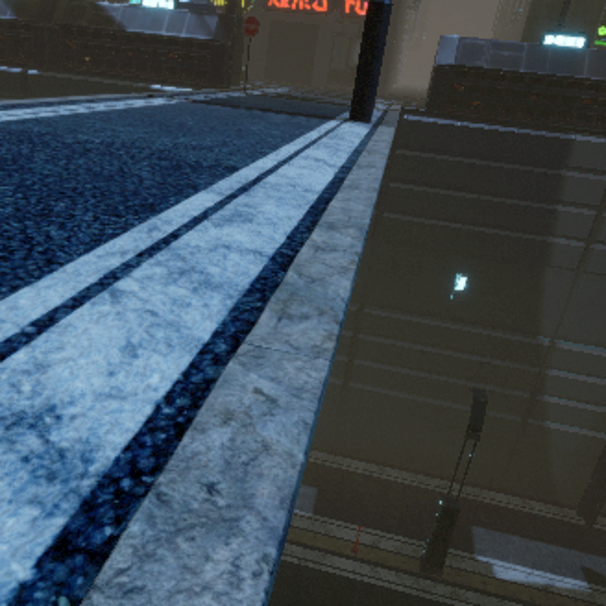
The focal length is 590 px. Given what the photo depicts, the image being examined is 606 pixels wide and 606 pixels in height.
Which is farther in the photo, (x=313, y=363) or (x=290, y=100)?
(x=290, y=100)

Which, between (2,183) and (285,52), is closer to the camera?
(2,183)

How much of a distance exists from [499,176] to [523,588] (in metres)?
11.9

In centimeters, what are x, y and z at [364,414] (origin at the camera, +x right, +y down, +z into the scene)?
(212, 409, 2140)

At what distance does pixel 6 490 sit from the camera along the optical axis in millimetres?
1100

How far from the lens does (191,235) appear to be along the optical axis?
2.92 m

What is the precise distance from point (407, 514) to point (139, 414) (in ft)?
64.5

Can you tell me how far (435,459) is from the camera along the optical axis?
2156cm

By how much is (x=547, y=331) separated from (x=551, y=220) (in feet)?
11.6

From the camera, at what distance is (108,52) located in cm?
1878

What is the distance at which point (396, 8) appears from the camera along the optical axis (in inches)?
1071

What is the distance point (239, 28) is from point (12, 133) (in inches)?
617

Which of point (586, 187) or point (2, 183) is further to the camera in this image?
point (586, 187)

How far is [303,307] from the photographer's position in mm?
2159

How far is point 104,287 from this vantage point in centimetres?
213

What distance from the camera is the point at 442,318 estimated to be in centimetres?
2000

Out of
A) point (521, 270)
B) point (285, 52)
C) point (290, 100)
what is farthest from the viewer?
point (285, 52)

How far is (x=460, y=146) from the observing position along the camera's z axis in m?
17.8

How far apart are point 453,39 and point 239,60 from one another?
21.7 ft

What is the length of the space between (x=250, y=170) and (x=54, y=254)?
270cm

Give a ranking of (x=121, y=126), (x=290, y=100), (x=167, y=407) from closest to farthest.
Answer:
(x=167, y=407)
(x=121, y=126)
(x=290, y=100)

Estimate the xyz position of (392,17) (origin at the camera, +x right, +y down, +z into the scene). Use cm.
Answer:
(369, -1229, 2733)

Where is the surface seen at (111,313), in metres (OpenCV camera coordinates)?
(-0.65, 0.04, 1.93)
